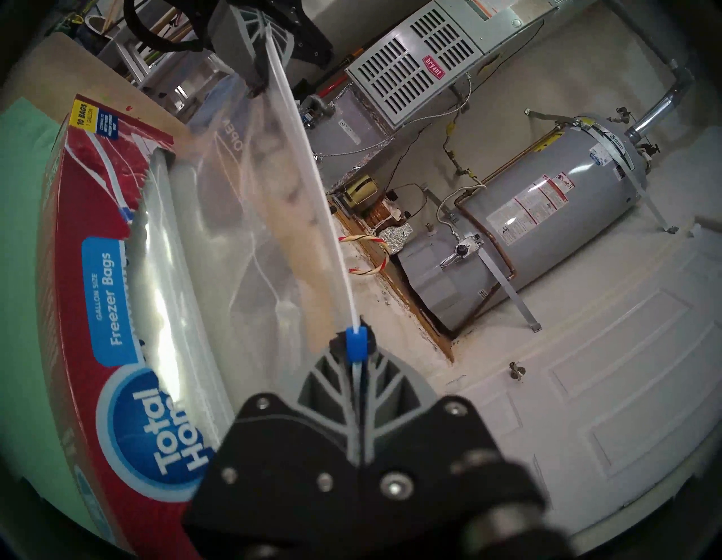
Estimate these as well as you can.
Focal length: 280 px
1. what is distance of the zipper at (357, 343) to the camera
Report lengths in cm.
10.6 cm or so.
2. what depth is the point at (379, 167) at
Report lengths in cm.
Depth: 178.0 cm.
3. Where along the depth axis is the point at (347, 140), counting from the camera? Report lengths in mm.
That's 1369 mm.
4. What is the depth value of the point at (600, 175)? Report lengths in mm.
Looks like 1183 mm.
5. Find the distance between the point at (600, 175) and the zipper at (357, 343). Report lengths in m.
1.721 m
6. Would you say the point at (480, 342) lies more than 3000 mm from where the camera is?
No.
